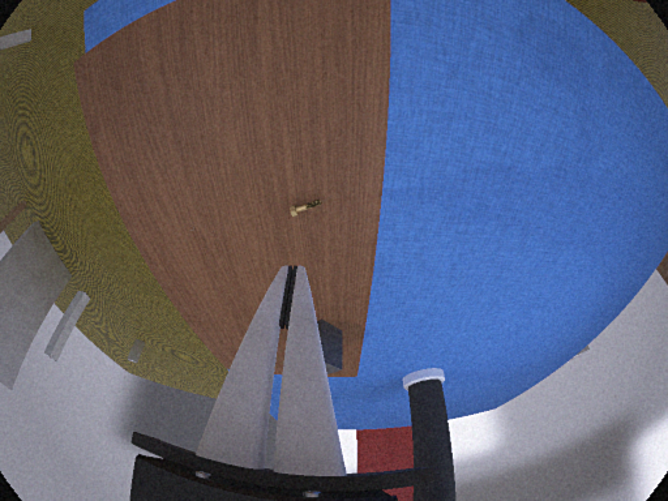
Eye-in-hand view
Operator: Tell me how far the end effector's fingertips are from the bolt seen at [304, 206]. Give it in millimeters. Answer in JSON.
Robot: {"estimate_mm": 72}
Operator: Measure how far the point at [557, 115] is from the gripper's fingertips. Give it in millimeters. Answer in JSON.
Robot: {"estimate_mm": 247}
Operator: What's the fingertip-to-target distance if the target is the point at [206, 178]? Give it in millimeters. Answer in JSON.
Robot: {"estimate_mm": 116}
